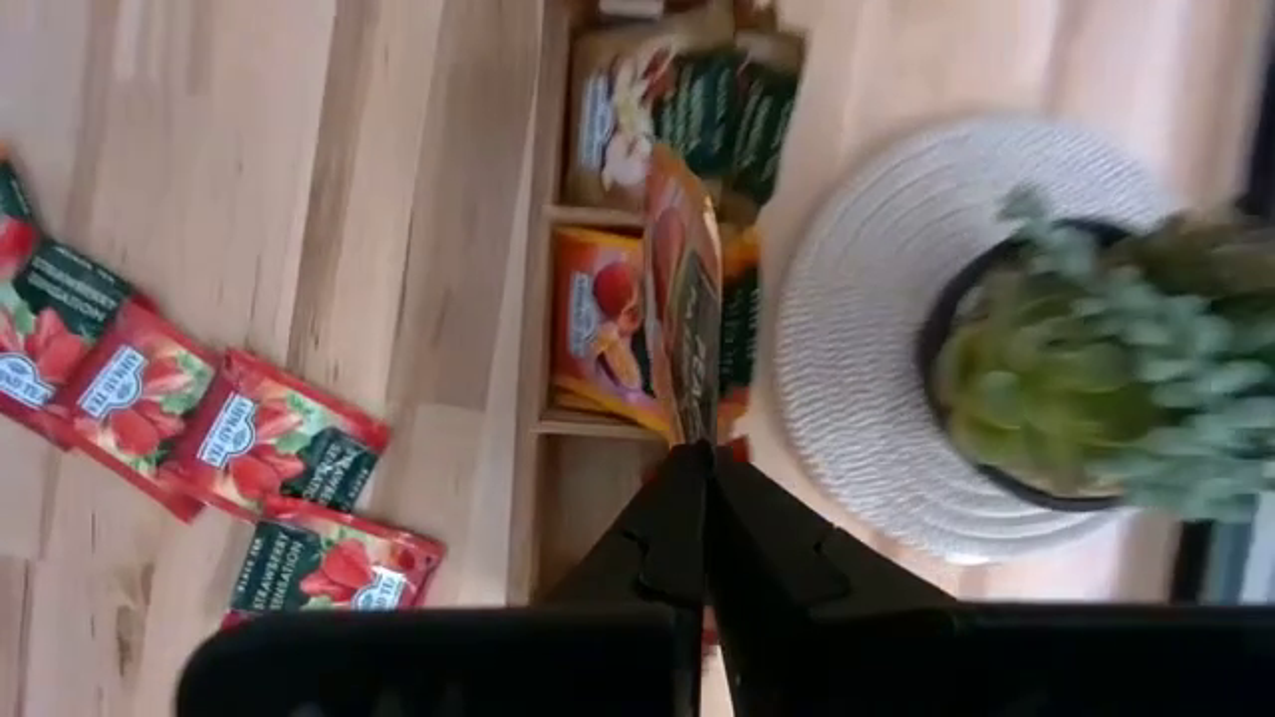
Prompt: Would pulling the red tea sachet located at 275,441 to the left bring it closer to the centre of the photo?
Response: no

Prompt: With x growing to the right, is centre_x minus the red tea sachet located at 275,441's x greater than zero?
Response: yes

